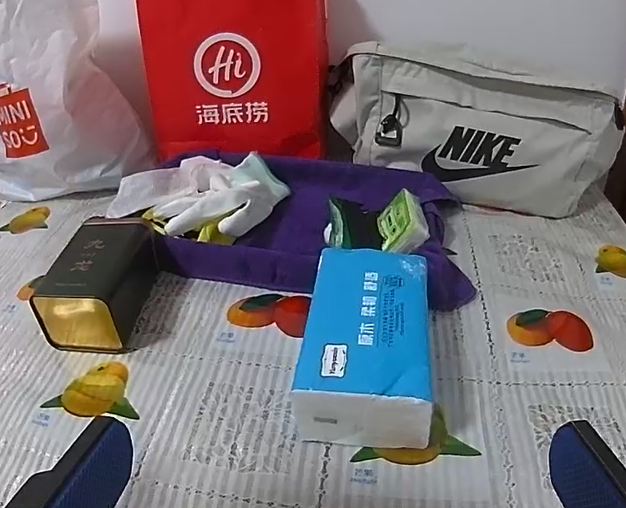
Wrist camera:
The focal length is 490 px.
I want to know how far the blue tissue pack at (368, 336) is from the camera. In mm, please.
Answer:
around 321 mm
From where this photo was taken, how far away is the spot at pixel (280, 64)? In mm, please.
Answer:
around 574 mm
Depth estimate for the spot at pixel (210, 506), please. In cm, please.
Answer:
around 27.8 cm
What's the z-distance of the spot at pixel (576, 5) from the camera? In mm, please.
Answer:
around 594 mm
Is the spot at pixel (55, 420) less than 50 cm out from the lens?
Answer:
yes
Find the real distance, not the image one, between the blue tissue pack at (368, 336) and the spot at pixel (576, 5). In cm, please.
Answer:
around 62.1 cm
